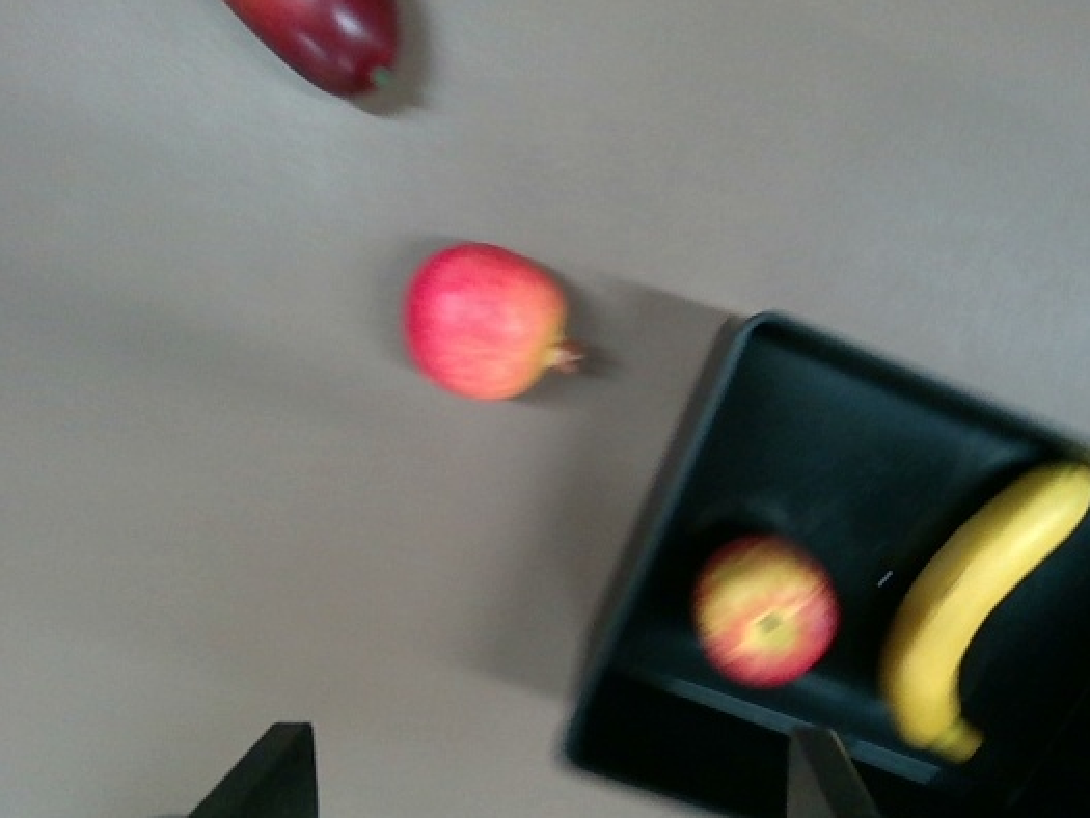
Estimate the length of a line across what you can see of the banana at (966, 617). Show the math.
True size ≈ 17.3 cm
Edges: (909, 741), (1035, 468)
Size in pixels = √((1035 − 909)² + (741 − 468)²) = 301 px
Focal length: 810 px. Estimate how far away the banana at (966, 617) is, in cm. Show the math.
Distance = focal length × true size ÷ size in pixels = 810 × 17.3 ÷ 301 = 46.6 cm
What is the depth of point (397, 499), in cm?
46.2
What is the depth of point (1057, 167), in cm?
41.0
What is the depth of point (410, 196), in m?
0.417
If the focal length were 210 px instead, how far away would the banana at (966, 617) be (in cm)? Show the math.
Distance = focal length × true size ÷ size in pixels = 210 × 17.3 ÷ 301 = 12.1 cm
